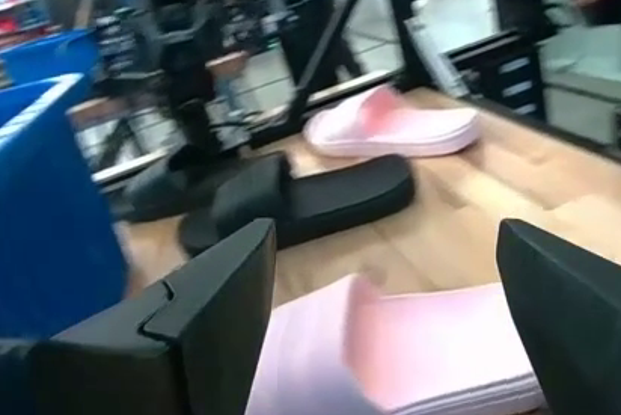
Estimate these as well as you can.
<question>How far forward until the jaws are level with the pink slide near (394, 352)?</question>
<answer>Approximately 13.4 centimetres.</answer>
